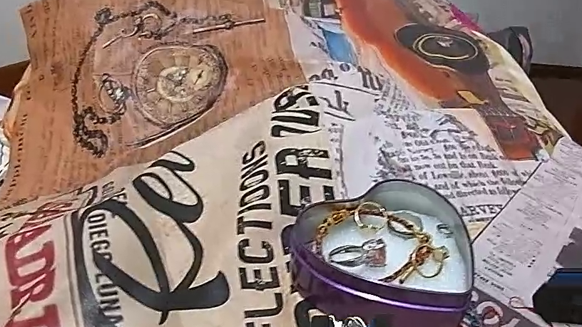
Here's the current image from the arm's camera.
| width across the heart-shaped tin (cm) | 9.9 |
| farthest of the newspaper-print blanket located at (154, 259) and the heart-shaped tin | newspaper-print blanket |
